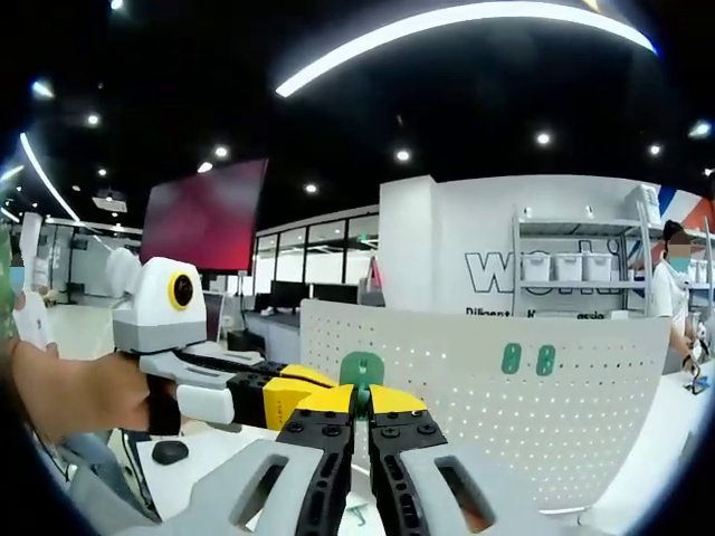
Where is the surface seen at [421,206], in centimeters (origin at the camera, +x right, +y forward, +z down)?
(72.2, 266.0, -84.2)

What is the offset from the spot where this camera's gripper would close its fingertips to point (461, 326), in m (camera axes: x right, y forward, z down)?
(0.131, 0.180, 0.015)

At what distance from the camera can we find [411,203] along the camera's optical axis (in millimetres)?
2741

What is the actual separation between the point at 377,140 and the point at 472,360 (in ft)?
10.285

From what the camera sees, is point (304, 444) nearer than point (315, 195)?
Yes

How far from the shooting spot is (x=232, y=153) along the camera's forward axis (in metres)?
2.882

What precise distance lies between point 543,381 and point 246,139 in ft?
11.936

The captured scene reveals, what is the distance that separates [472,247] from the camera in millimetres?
2518

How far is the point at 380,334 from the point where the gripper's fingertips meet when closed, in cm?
26.4

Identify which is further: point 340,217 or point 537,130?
point 340,217

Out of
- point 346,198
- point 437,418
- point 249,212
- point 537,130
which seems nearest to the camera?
point 437,418

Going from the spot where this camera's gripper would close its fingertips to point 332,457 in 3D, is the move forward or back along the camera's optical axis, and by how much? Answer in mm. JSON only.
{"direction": "back", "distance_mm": 74}

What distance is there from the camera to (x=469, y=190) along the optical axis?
2570mm

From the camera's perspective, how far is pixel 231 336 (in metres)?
2.339

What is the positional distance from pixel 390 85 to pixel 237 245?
7.375 ft

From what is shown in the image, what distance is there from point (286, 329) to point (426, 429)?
2.338m

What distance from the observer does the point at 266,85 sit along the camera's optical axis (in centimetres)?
168.6

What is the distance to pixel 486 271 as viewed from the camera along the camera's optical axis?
2396 mm

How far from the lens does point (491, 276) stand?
2.361 metres

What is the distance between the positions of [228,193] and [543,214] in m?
2.877

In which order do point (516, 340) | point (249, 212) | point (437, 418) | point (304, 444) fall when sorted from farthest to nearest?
1. point (249, 212)
2. point (437, 418)
3. point (516, 340)
4. point (304, 444)

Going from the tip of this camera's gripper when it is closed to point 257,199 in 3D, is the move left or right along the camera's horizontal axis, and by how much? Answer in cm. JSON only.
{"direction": "left", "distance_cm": 30.0}

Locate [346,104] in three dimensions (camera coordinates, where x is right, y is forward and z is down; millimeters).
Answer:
(-155, 2108, -1910)

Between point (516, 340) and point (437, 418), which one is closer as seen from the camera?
point (516, 340)

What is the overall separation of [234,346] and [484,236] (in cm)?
312.5

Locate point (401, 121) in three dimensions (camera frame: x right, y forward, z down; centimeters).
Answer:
(48.2, 233.2, -184.5)

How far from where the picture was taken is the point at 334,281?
4.341 m
